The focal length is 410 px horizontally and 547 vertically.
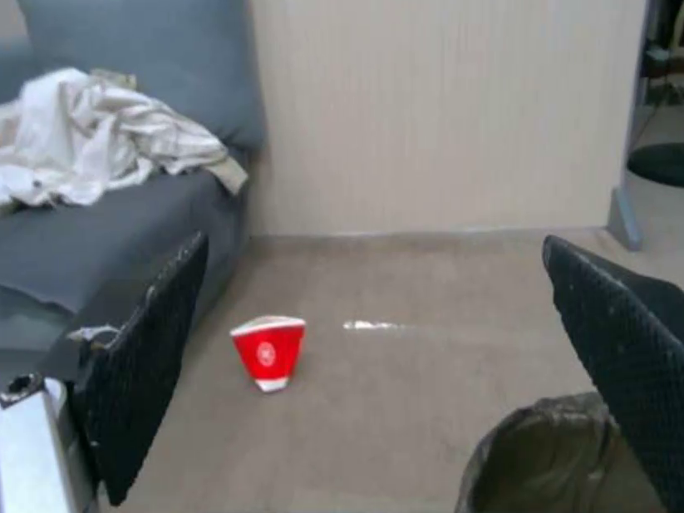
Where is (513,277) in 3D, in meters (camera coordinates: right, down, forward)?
(0.477, 0.044, 1.153)

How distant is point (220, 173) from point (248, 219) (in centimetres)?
33.3

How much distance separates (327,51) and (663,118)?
2220mm

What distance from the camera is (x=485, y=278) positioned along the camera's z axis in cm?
116.1

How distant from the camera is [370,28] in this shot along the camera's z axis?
1.207m

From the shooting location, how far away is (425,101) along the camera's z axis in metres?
1.262

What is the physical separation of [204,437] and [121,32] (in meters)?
0.850

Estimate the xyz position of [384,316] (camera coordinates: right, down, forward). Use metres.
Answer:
(0.108, 0.114, 1.045)

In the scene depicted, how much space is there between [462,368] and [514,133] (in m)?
0.664

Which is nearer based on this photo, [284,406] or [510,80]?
[284,406]

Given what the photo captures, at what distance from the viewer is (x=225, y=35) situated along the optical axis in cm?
112.2

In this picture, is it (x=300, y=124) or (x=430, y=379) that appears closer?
(x=430, y=379)

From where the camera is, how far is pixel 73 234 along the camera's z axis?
761 mm

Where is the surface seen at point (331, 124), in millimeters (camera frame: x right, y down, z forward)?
(-34, -316, 1302)

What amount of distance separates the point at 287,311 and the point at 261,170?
1.469ft

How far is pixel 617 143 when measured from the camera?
4.130ft

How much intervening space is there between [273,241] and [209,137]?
40.2cm

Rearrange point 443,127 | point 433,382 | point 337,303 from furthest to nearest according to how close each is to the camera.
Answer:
point 443,127 > point 337,303 > point 433,382

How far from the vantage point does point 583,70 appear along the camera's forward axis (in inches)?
47.40

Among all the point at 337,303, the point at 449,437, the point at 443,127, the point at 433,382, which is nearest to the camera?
the point at 449,437

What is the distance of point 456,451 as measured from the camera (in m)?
0.729

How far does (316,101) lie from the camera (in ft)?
4.215
